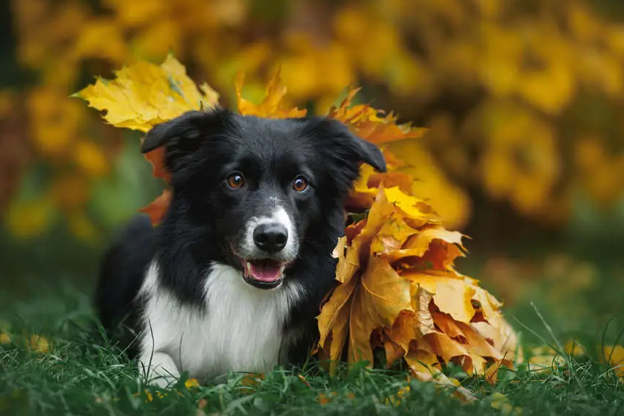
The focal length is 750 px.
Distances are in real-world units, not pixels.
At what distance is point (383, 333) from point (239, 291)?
63 centimetres

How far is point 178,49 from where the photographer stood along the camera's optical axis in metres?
5.30

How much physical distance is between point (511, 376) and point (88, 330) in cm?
198

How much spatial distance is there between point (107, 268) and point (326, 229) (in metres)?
1.63

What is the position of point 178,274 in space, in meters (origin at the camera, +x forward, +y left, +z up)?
(3.23, 0.58, -0.29)

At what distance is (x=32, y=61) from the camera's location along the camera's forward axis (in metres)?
5.33

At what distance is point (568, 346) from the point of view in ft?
12.3

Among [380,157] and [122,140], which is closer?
[380,157]

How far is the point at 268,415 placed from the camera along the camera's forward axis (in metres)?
2.65

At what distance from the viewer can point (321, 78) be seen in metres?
5.21

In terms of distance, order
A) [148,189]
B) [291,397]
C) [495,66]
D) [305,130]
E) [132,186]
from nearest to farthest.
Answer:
[291,397], [305,130], [495,66], [132,186], [148,189]

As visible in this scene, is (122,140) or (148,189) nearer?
(122,140)

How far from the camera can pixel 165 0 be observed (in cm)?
512

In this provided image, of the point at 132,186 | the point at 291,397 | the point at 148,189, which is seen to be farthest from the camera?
the point at 148,189

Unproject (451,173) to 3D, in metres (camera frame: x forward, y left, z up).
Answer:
(7.03, -1.31, 0.33)

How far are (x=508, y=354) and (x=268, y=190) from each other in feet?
4.31

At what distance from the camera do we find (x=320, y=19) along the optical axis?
5.25 metres

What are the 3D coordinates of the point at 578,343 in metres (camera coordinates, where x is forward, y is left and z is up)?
(3.68, -1.30, -0.66)

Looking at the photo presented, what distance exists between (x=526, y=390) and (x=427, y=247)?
2.23ft

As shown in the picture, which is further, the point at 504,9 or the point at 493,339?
the point at 504,9

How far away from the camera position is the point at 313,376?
3051 mm

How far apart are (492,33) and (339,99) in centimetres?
241

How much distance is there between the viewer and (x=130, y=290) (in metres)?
3.79
